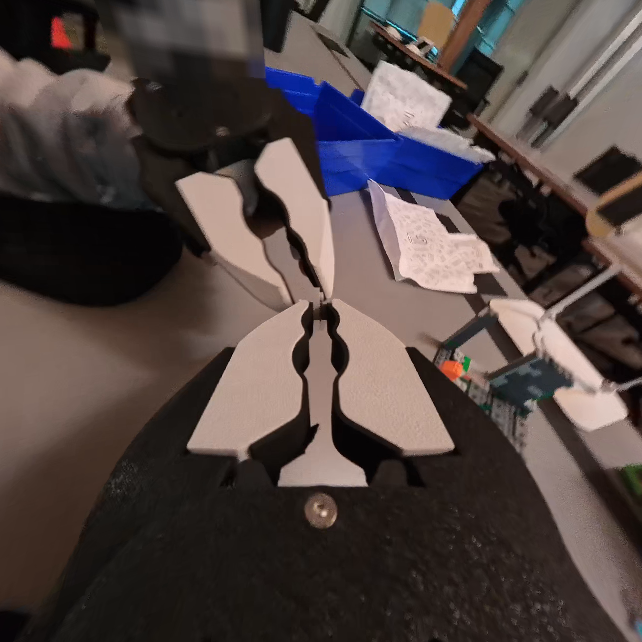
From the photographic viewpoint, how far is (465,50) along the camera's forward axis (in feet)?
13.396

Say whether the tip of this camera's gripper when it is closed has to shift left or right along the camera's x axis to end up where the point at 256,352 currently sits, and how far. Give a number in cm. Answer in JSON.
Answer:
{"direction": "left", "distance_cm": 2.2}

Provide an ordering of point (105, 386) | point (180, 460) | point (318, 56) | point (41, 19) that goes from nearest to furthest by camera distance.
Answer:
point (180, 460) → point (105, 386) → point (41, 19) → point (318, 56)

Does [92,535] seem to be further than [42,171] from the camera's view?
No

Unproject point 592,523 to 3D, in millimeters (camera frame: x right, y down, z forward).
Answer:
(279, 209, 277)

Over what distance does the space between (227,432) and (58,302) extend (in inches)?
9.38

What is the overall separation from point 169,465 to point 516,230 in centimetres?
248.1

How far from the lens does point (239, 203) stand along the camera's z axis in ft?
0.471

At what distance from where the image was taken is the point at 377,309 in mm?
351

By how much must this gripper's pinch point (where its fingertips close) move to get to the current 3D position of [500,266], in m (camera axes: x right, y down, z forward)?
(0.391, -0.110, 0.444)

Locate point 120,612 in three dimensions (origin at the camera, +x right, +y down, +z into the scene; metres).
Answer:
(-0.029, 0.042, 0.039)

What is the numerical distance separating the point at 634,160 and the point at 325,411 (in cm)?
282.1

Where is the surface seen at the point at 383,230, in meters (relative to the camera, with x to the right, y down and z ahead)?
(0.106, -0.153, 0.454)

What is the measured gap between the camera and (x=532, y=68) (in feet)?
12.193

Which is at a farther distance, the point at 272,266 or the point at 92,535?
the point at 272,266

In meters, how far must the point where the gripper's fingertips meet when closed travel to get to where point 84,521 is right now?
0.180

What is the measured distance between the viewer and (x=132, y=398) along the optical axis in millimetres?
194

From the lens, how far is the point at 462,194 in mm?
2300

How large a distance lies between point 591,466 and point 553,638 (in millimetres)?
433

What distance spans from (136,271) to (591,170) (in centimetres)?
290.3

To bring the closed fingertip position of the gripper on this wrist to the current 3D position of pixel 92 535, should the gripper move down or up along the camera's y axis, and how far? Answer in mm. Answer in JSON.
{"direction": "down", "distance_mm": 48}

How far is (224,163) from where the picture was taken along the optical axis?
0.158 m

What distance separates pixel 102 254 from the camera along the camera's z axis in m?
0.229

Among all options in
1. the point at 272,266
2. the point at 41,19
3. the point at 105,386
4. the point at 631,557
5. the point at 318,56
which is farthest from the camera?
the point at 318,56

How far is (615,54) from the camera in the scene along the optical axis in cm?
335.4

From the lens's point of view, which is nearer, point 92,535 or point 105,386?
point 92,535

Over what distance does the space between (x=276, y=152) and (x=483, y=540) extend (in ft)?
0.577
